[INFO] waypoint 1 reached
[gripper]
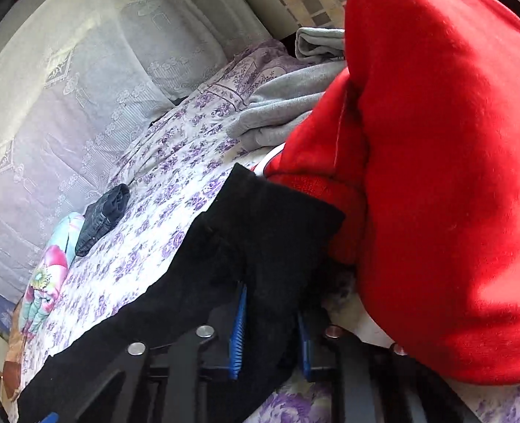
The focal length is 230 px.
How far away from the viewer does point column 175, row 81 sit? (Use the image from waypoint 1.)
Maybe 0.634 m.
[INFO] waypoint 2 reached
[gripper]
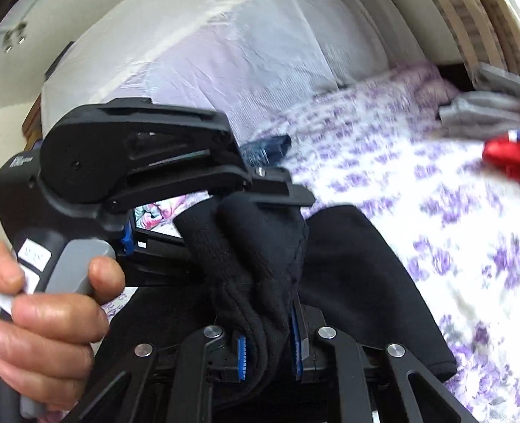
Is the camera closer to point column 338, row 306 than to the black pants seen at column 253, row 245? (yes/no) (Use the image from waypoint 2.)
No.
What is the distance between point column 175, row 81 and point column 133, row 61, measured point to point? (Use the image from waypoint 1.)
It's about 0.178 m.
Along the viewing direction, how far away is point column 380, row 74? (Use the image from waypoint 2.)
Point column 380, row 74 sits about 0.635 m away.
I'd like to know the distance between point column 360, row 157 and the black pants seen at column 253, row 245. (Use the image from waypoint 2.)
About 0.347 m.
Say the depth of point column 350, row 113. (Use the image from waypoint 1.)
Somewhere near 0.080 m.
